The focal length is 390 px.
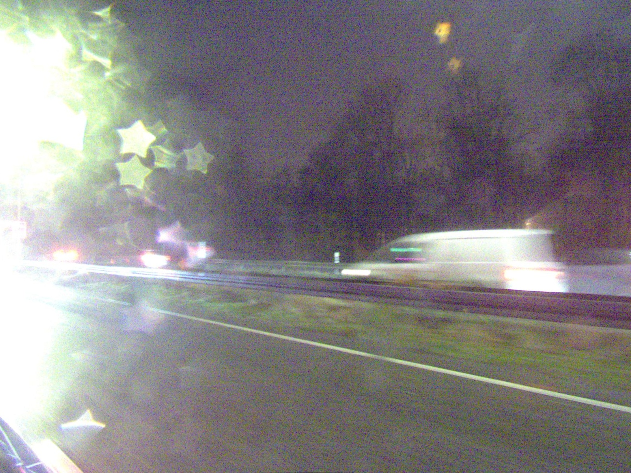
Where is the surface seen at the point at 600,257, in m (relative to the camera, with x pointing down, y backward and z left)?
(0.39, -7.40, -5.33)

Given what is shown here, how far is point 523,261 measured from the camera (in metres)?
7.97

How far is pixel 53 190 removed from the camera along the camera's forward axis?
24.2 metres

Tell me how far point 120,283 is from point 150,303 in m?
4.45

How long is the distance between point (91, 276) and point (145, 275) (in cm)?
455

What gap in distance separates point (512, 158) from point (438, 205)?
103ft

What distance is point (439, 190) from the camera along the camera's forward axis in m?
31.6

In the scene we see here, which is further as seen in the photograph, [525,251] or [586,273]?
[525,251]

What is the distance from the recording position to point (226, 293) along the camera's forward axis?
9915 millimetres

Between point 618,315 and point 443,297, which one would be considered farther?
point 443,297

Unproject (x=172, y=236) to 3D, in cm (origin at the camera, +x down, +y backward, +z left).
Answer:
(-3, -3676, 1338)

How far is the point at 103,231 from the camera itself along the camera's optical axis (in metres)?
64.7

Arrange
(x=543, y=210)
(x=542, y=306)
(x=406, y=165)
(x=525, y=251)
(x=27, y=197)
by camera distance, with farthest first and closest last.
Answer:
(x=406, y=165), (x=27, y=197), (x=543, y=210), (x=525, y=251), (x=542, y=306)

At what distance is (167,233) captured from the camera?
36.4 m

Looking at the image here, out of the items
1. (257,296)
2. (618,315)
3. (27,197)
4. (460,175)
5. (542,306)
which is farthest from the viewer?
(460,175)

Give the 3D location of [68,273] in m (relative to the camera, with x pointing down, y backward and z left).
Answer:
(1.59, -17.37, 10.92)

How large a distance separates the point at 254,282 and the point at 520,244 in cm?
572

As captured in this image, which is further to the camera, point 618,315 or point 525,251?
point 525,251

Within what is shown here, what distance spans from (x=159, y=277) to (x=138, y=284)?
5.07 feet

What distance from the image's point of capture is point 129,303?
10.2 metres

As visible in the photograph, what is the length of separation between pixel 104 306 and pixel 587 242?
10577mm

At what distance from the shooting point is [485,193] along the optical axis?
34.4 m

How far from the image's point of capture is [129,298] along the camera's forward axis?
10938 mm
